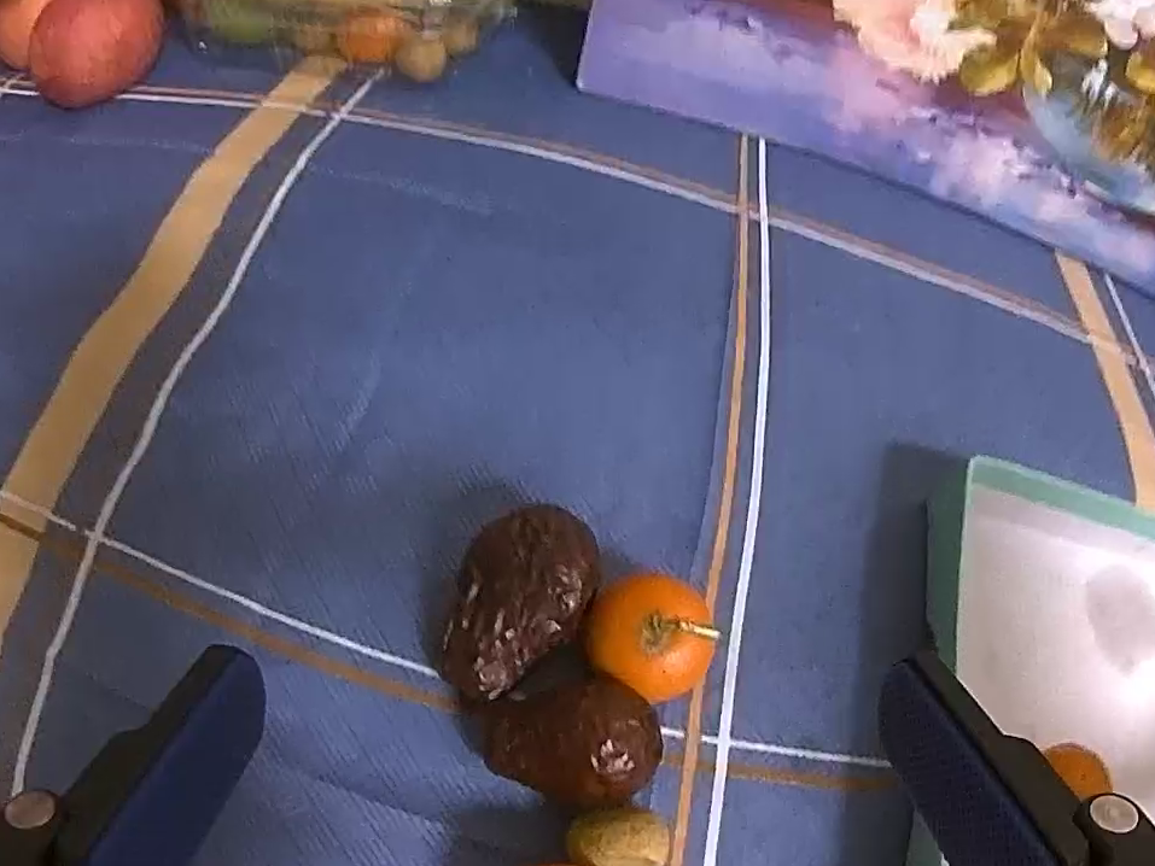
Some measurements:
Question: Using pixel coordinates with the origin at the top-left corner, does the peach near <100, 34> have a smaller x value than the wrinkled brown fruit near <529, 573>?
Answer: yes

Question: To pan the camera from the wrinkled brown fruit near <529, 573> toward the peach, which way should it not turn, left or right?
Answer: right

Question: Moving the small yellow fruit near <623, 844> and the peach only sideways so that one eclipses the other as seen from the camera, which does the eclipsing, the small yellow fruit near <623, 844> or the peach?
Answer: the small yellow fruit

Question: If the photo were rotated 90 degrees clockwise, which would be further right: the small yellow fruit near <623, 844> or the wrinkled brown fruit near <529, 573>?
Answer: the wrinkled brown fruit

